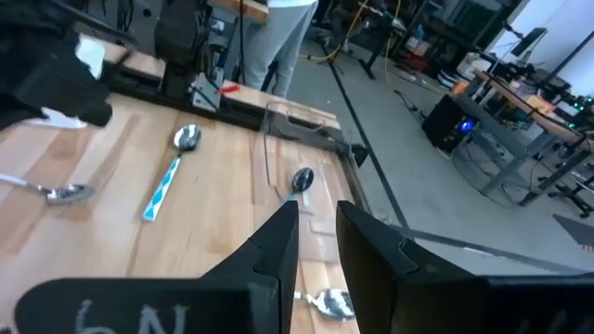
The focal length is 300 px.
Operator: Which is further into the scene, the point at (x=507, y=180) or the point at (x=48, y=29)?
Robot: the point at (x=507, y=180)
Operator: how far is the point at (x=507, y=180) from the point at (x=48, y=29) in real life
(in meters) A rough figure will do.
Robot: ~3.6 m
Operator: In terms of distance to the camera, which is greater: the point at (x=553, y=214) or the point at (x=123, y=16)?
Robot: the point at (x=553, y=214)
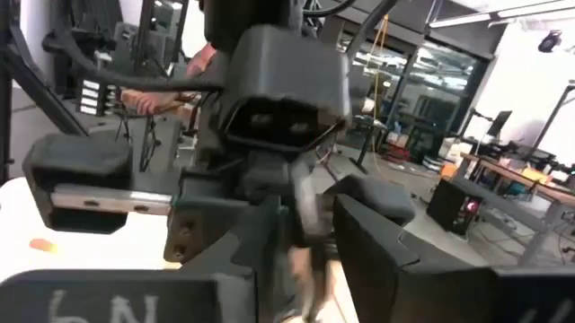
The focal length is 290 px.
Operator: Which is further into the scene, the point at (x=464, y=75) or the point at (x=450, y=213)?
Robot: the point at (x=464, y=75)
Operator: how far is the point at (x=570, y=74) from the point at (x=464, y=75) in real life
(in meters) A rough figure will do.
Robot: ~1.4 m
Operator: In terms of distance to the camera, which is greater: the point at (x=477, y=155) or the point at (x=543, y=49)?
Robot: the point at (x=543, y=49)
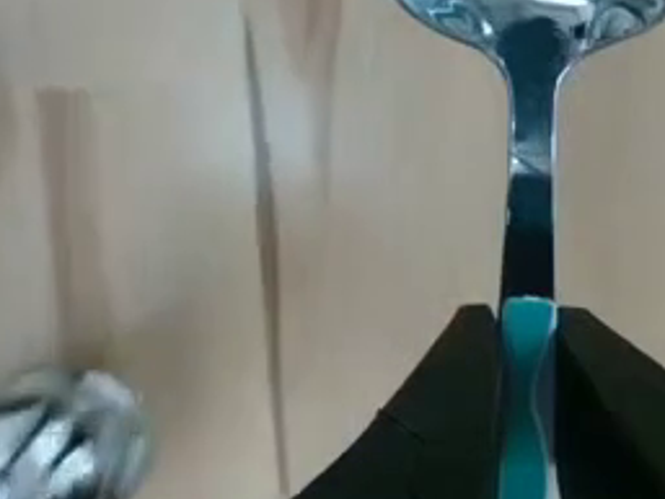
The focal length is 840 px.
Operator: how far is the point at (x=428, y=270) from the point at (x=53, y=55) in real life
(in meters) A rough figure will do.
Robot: ~0.1 m
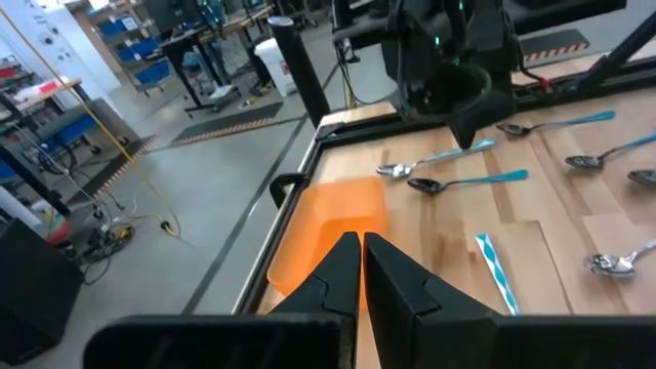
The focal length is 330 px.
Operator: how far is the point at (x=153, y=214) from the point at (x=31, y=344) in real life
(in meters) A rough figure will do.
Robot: ~1.1 m
